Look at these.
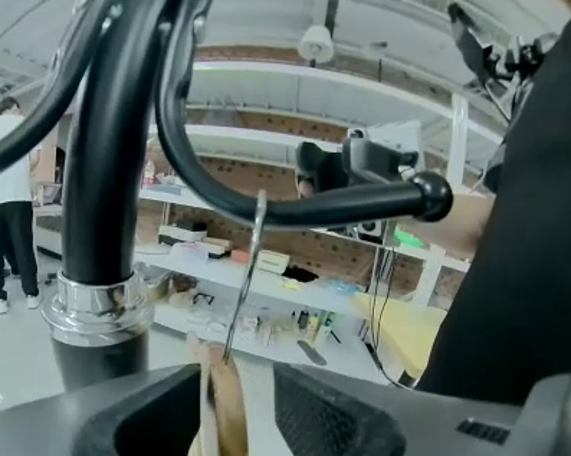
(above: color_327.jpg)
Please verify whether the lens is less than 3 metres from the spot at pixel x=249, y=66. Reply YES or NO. YES
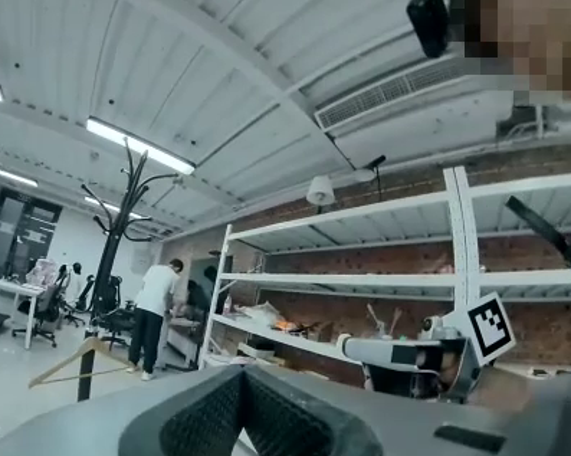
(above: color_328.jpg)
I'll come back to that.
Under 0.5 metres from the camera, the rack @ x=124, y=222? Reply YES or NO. NO
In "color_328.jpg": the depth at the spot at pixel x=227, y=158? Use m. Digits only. 2.70
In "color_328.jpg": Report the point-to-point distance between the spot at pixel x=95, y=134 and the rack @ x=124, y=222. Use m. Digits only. 2.54
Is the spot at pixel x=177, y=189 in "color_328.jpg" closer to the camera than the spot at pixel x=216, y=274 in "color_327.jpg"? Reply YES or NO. NO
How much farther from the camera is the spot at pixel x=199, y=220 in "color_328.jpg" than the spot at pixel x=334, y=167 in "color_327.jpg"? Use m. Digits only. 4.36
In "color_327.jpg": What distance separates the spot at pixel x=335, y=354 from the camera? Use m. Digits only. 1.46
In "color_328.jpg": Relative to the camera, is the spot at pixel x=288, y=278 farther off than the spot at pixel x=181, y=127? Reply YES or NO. NO
